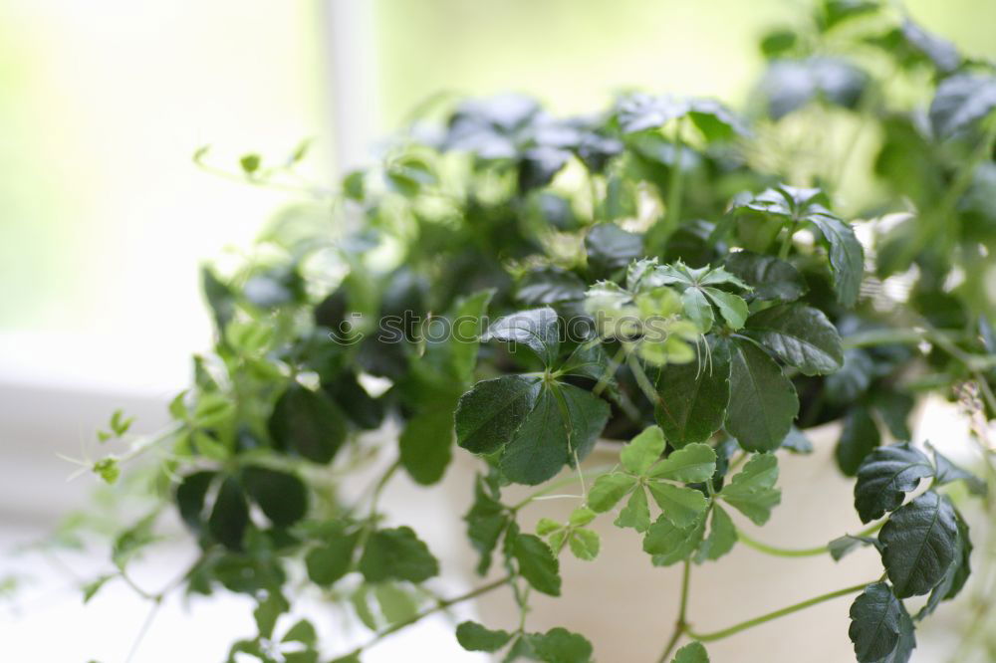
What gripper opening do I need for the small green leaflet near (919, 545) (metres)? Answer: 0.023 meters.
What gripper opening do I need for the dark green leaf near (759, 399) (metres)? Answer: 0.019 meters.
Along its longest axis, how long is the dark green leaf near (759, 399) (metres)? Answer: 0.032 meters.
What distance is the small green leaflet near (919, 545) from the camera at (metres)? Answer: 0.403 meters.
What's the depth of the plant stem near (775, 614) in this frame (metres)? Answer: 0.444 meters.
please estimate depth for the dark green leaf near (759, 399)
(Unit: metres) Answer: 0.401 meters.
